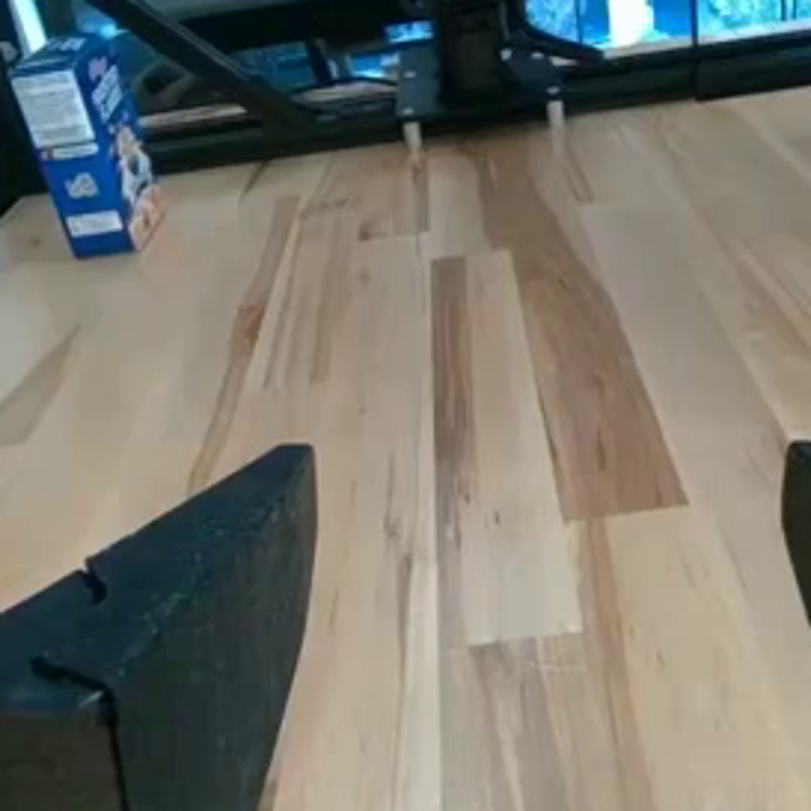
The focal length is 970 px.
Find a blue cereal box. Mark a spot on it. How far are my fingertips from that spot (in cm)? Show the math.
Where the fingertips would meet: at (566, 481), depth: about 10.9 cm
Blue cereal box: at (72, 93), depth: about 55.4 cm
Forward = object depth - fingertip depth = 55.4 - 10.9 = 44.5 cm
Right of the fingertips: about -24.2 cm
Down from the fingertips: about -14.7 cm
Distance = sqrt(forward^2 + right^2 + down^2) = sqrt(44.5^2 + (-24.2)^2 + (-14.7)^2) = 52.7 cm
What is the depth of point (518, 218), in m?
0.574
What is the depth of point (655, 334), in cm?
43.6
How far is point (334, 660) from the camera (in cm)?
29.4
